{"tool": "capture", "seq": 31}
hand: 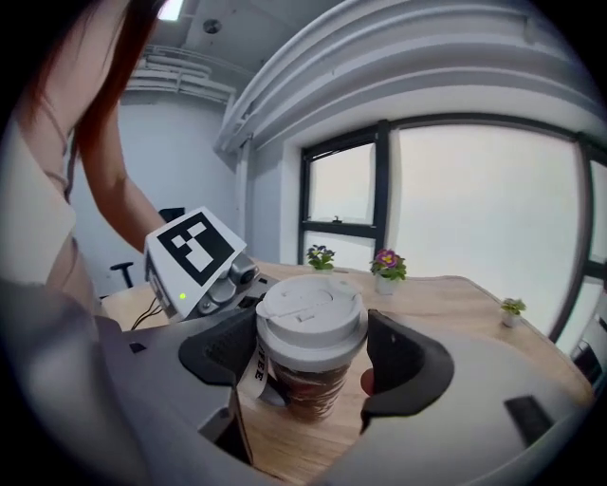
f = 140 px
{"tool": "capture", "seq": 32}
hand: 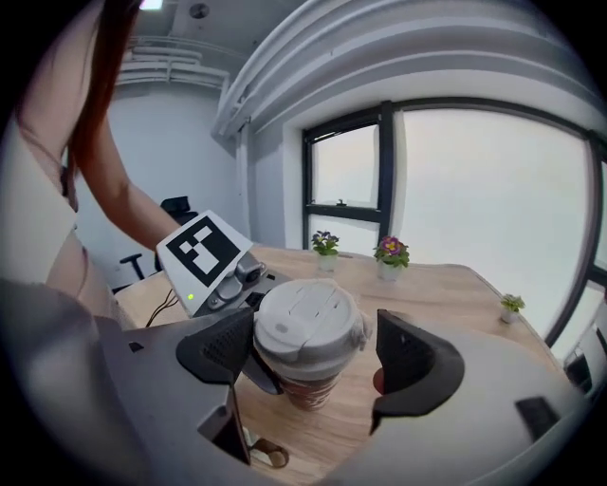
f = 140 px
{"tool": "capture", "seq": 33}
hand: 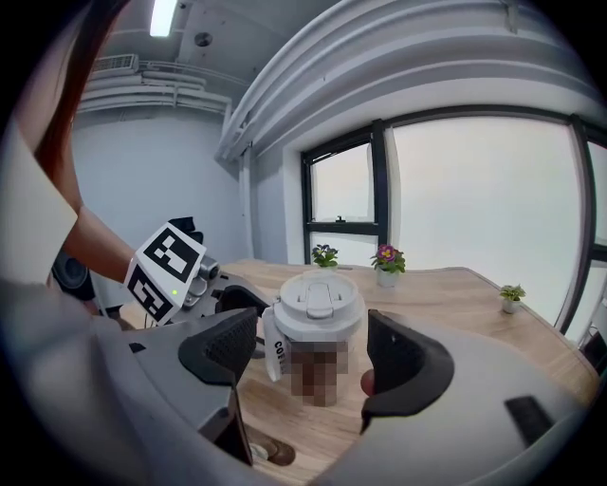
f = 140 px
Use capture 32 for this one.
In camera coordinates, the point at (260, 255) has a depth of 0.70 m.
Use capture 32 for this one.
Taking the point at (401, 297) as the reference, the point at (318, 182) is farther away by 1.13 m.
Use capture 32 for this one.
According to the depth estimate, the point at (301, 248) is 1.77 m from the camera.
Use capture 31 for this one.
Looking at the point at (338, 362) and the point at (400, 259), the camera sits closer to the point at (338, 362).
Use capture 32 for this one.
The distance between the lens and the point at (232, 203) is 1.97 m.
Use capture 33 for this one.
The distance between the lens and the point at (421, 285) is 0.46 m.
